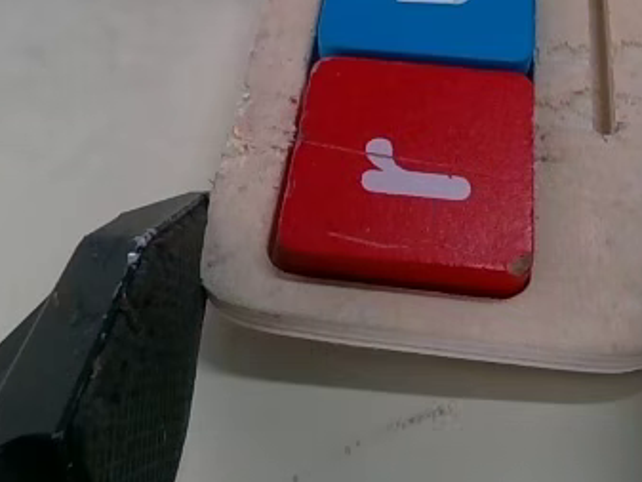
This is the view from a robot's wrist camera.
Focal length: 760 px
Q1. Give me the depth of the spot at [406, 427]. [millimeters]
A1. 87 mm

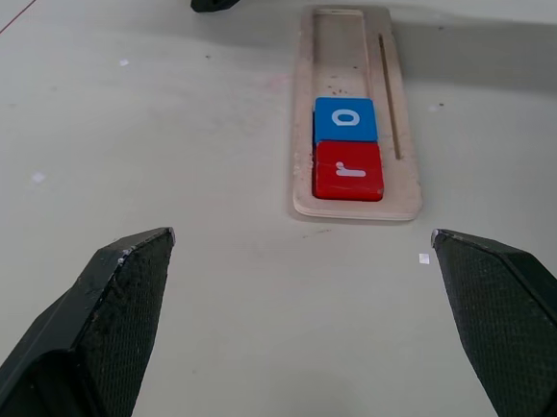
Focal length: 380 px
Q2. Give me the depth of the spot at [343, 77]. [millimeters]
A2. 221 mm

